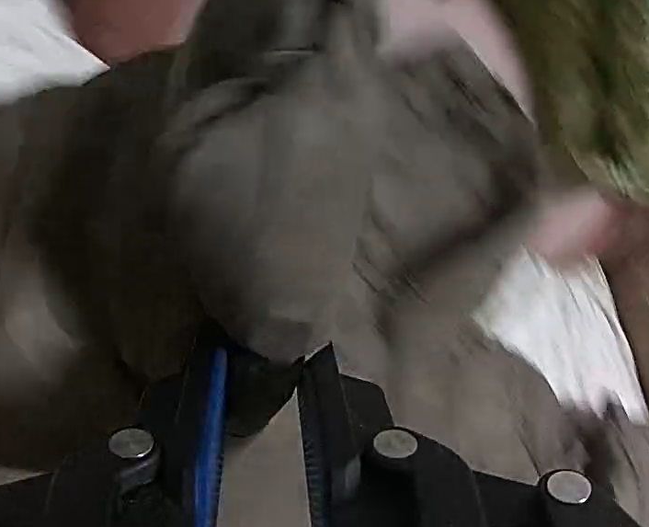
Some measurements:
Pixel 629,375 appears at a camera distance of 0.758 m.
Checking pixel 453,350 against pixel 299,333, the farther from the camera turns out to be pixel 453,350.
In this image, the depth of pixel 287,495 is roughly 0.307 m.
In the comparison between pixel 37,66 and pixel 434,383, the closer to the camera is pixel 37,66.
